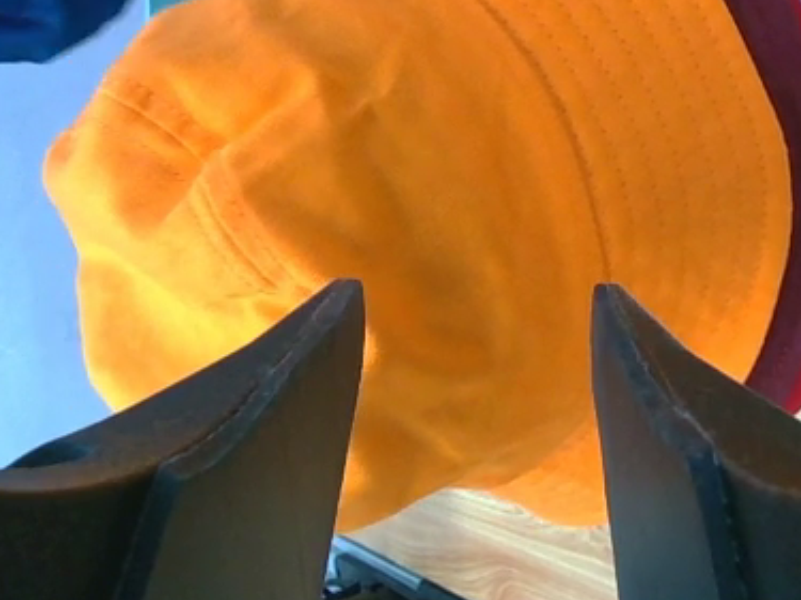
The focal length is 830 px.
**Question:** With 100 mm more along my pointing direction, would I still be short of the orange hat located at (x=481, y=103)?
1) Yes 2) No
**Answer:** 2

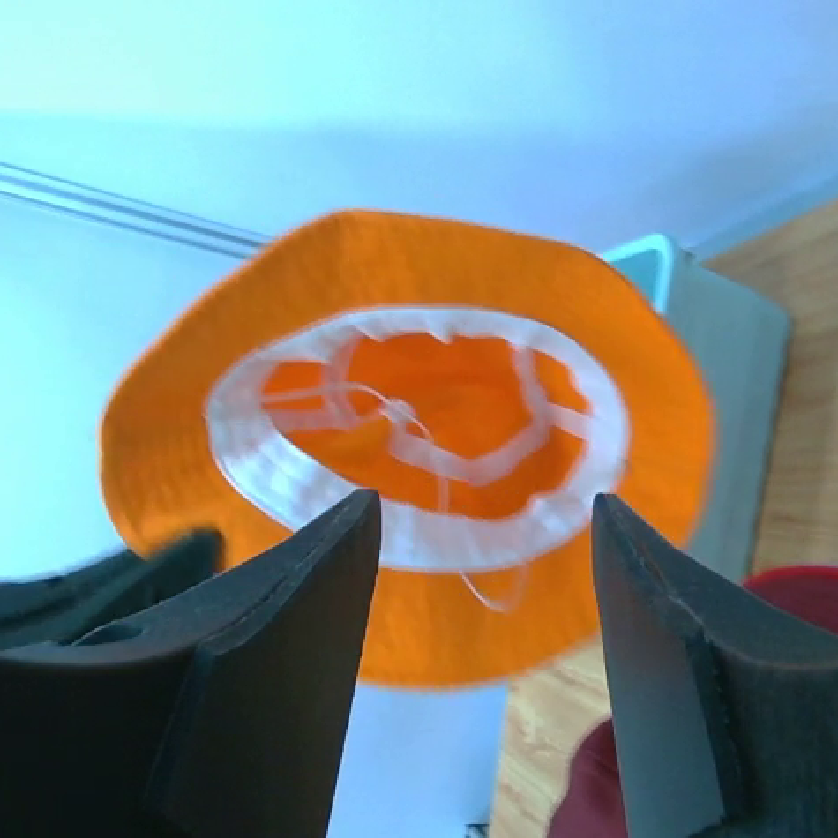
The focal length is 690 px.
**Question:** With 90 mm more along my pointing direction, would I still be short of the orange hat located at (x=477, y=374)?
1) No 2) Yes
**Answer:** 2

